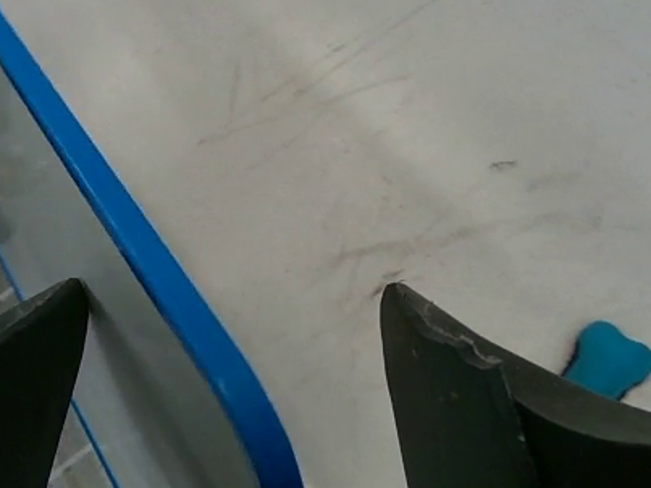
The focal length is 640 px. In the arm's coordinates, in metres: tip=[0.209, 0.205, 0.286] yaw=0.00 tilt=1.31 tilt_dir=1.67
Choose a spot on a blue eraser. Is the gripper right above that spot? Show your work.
Blue eraser: at (609, 362)
Spot straight below the gripper: (233, 293)
Offset right in the image ~ 0.120 m
Offset up in the image ~ 0.024 m (measured in the arm's xy plane; from this camera angle, the point appears below the landing spot)
Image right, in the arm's axes = (cos(yaw), sin(yaw)) = (cos(0.00), sin(0.00)) = (1.000, 0.000)
Image up, in the arm's axes = (-sin(yaw), cos(yaw)) = (0.000, 1.000)
Move = offset right * image right + offset up * image up = 0.120 * (1.000, 0.000) + 0.024 * (0.000, 1.000) = (0.120, 0.024) m
New position = tip + move = (0.209, 0.205) + (0.120, 0.024) = (0.329, 0.229) m
Length of the move = sqrt(0.120**2 + 0.024**2) = 0.122 m
Lined up (within 0.02 m)? 0.122 >= 0.02, so no
